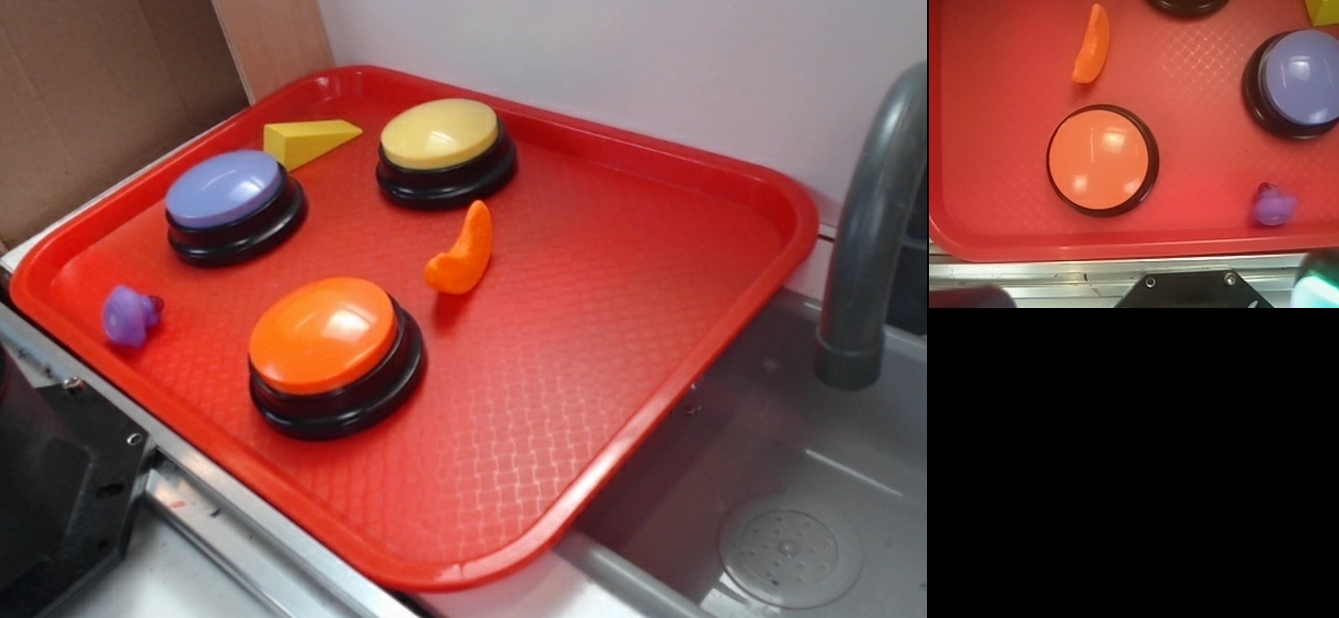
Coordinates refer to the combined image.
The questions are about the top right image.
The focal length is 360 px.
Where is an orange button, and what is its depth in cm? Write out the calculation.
Pixel: (1102, 158)
Endpoints: (1102, 104), (1102, 217)
Apparent size = 217 - 104 = 113 px
Physical size ~ 8.5 cm
Distance = focal length * physical size / apparent size = 360 * 8.5 / 113 = 27.1 cm
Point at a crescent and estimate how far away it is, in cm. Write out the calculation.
Pixel: (1093, 45)
Endpoints: (1083, 82), (1105, 11)
Apparent size = sqrt((1105 - 1083)**2 + (82 - 11)**2) = 74 px
Physical size ~ 6.0 cm
Distance = focal length * physical size / apparent size = 360 * 6.0 / 74 = 29.2 cm
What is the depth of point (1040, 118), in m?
0.291
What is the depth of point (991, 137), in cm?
29.0
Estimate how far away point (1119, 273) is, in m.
0.285
